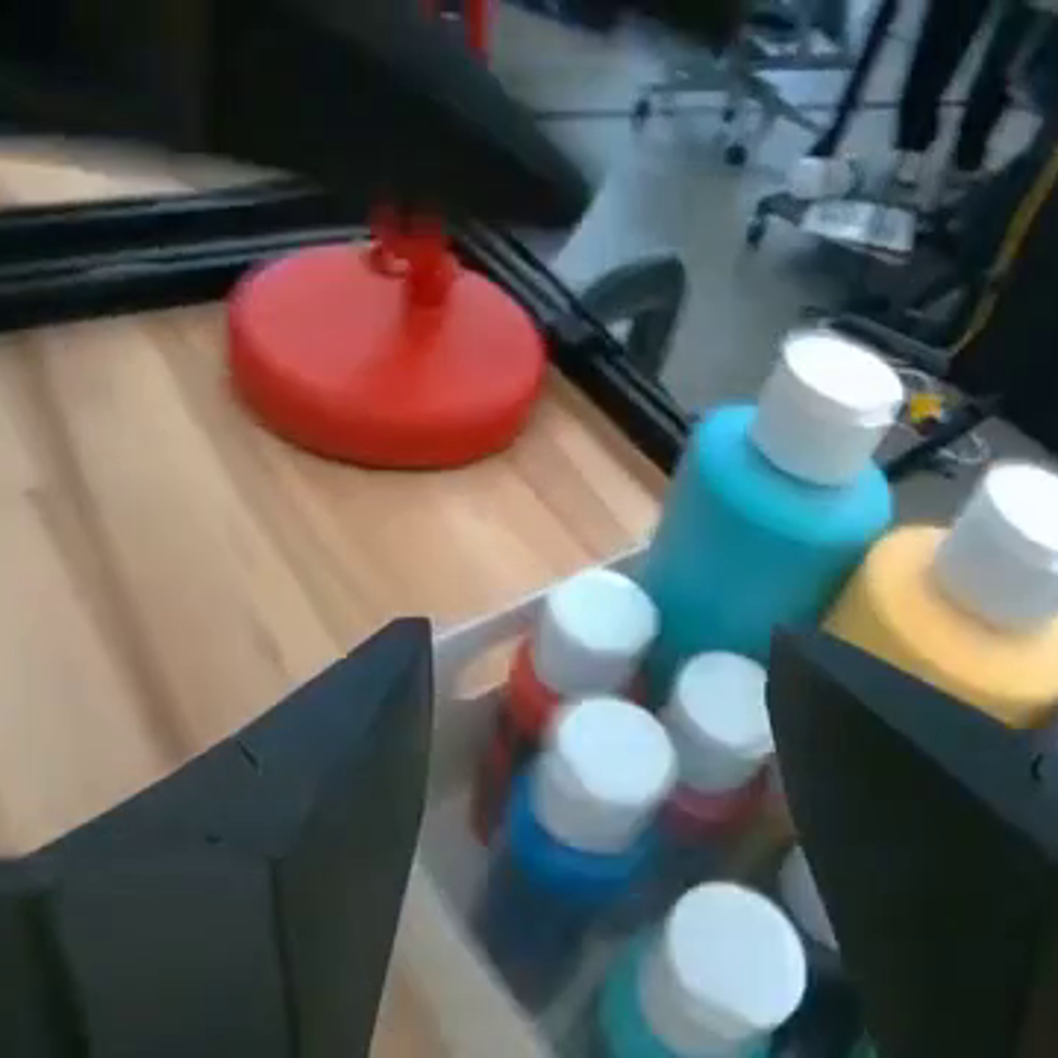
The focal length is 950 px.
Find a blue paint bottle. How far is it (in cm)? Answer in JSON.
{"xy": [780, 504], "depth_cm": 21.0}
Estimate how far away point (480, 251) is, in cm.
50.0
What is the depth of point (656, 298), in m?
0.501
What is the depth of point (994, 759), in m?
0.071
